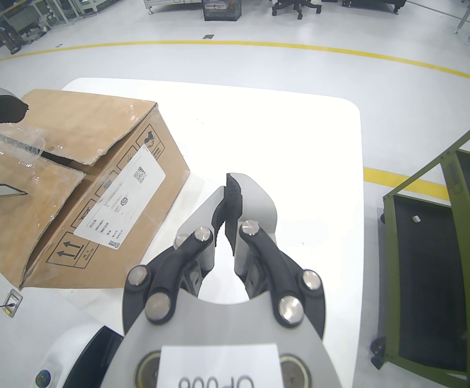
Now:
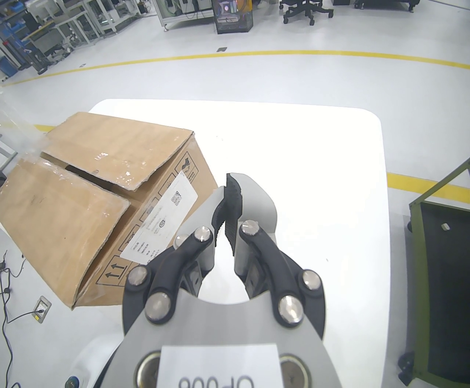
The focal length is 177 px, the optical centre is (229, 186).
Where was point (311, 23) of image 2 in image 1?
[299, 17]
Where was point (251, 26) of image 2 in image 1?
[239, 15]
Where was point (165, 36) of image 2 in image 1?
[149, 19]
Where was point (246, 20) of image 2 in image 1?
[234, 8]
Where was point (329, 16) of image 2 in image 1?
[317, 11]
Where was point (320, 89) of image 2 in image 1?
[304, 83]
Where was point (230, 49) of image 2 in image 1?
[216, 36]
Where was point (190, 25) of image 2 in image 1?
[176, 9]
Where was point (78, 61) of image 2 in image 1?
[54, 40]
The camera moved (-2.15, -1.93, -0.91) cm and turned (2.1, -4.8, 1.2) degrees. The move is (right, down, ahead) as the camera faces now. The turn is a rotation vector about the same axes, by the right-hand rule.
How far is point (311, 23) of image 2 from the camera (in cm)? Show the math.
In image 1: (299, 17)
Lens distortion: too large to triangulate
Depth by eye: about 201.1 cm
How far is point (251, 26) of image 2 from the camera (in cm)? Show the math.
In image 1: (239, 15)
Lens distortion: too large to triangulate
Depth by eye: about 224.2 cm
